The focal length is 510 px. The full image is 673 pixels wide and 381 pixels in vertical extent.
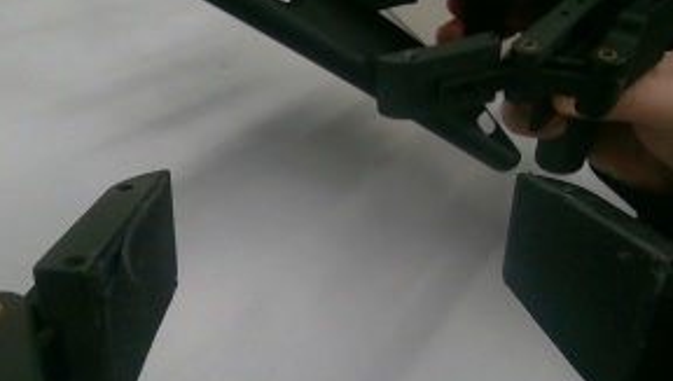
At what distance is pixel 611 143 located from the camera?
0.27 meters

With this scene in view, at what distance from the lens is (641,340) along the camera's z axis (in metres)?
0.07

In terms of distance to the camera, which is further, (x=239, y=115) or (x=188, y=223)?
(x=239, y=115)

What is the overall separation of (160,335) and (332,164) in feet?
0.41

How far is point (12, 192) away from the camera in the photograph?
176 mm

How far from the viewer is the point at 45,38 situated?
8.55 inches

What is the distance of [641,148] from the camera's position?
26.1cm

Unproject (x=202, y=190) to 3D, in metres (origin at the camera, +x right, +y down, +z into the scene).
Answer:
(-0.059, 0.000, 0.218)

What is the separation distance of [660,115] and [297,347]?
0.581 feet

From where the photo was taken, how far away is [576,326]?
88mm

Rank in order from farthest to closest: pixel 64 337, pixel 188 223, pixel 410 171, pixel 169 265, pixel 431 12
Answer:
pixel 431 12 → pixel 410 171 → pixel 188 223 → pixel 169 265 → pixel 64 337

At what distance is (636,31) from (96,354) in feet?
0.59

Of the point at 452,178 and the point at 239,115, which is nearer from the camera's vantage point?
the point at 239,115

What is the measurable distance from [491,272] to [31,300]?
252mm

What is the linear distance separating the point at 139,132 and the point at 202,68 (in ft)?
0.18

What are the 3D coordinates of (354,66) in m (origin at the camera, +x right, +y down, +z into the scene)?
(0.006, -0.043, 0.177)

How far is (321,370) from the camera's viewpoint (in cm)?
20.3

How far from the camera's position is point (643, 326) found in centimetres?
7.4

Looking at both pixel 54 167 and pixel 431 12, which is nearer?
pixel 54 167

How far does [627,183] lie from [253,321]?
20.6cm

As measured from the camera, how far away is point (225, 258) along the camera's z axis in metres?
0.21

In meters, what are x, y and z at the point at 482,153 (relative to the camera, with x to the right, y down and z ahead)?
(0.061, -0.016, 0.220)

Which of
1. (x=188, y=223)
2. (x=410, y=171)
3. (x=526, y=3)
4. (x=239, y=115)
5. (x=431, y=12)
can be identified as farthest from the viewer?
(x=431, y=12)
